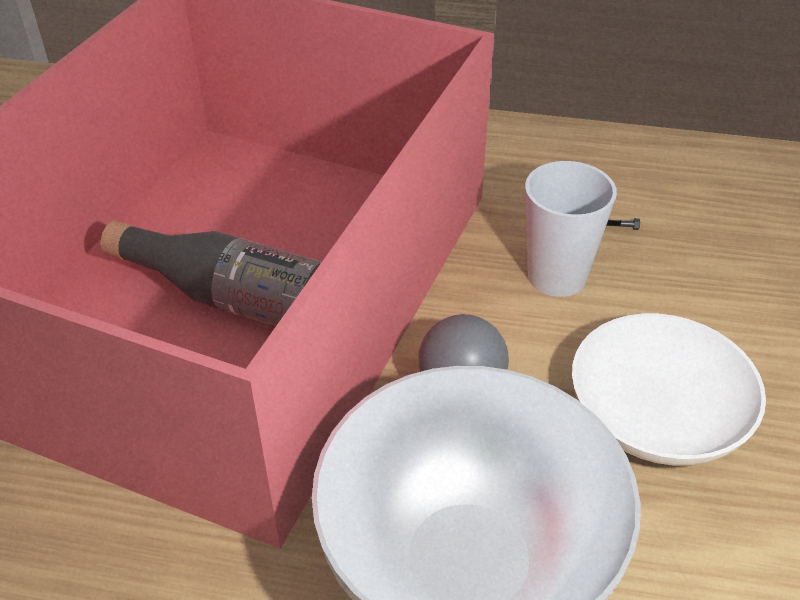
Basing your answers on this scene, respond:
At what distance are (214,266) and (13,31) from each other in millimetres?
2165

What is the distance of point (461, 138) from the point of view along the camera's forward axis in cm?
75.5

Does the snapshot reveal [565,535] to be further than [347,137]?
No

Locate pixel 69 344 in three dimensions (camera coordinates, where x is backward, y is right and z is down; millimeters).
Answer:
(-549, -194, 26)

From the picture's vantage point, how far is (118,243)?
2.534ft

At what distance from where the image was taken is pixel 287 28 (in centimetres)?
83.0

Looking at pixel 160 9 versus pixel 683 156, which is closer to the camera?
pixel 160 9

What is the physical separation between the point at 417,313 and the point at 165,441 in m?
0.260

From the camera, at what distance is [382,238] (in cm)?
63.8

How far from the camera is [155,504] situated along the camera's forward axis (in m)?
0.643

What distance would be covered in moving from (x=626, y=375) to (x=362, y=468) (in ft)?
0.750

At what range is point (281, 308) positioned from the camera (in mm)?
715

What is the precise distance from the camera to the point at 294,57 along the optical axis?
2.783ft

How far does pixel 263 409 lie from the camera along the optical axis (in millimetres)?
526

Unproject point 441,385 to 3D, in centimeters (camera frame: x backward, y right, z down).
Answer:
(-62.9, 2.8, 5.7)

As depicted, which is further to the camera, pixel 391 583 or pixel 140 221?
pixel 140 221

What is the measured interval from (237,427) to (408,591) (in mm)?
157
